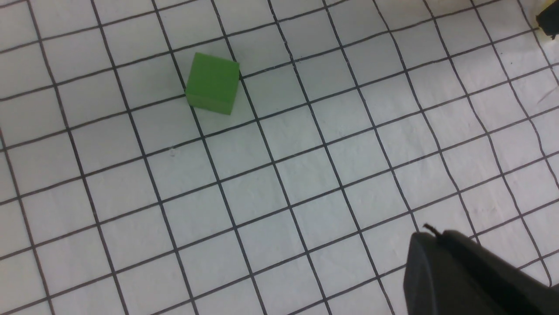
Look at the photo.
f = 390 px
Question: width of the green cube? Use centimetres.
Answer: 3.8 cm

